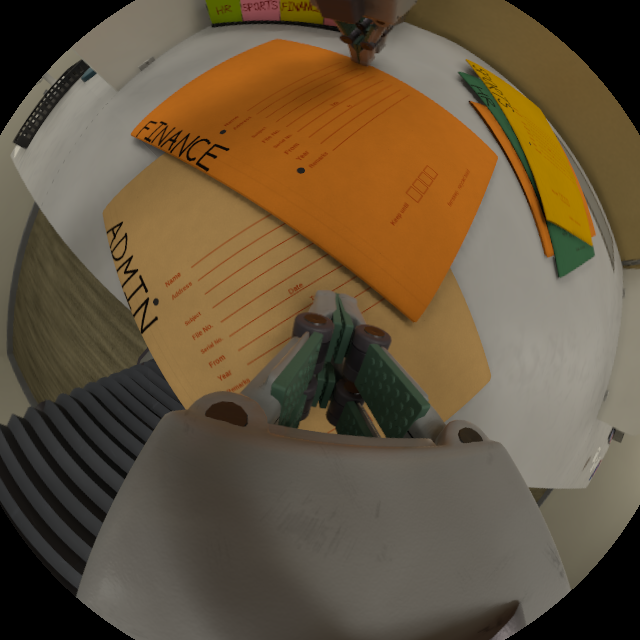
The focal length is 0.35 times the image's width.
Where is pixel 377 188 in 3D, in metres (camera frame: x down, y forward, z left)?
(-0.098, 0.142, -0.043)

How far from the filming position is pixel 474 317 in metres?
0.165

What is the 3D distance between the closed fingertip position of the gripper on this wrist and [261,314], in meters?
0.051

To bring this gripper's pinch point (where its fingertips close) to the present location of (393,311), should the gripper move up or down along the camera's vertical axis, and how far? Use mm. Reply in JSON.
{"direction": "up", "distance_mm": 18}

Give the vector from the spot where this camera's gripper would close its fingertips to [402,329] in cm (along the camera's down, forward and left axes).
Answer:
(-0.5, 2.8, -5.6)

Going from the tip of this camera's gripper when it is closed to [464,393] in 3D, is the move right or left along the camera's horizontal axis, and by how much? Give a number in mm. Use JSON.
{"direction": "right", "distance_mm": 127}

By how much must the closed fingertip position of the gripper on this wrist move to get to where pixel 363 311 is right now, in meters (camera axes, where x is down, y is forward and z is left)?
(-0.018, 0.025, -0.026)

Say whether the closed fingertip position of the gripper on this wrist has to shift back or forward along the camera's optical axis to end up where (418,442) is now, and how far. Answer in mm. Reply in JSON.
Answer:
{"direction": "back", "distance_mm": 85}

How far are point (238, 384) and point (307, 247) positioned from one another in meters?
0.109

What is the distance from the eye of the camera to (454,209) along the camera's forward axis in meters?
0.149

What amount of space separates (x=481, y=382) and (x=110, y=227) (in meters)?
0.384

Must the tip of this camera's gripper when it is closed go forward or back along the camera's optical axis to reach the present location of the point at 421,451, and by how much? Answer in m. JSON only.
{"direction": "back", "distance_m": 0.093}

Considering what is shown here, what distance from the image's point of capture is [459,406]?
16.6 centimetres

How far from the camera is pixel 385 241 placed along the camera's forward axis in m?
0.143

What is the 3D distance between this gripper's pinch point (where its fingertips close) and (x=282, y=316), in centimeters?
3.9

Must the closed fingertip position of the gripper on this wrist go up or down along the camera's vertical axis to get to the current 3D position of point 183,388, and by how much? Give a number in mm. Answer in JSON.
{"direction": "down", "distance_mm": 41}

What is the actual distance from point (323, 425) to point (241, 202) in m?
0.178

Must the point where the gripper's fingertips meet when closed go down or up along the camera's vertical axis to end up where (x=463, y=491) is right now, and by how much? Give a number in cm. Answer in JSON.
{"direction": "down", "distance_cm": 1.9}

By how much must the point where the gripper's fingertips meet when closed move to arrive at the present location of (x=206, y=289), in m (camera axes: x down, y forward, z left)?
(-0.034, 0.015, 0.085)

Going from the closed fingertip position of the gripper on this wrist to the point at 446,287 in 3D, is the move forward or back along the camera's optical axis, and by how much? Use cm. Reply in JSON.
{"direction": "forward", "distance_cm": 2.9}
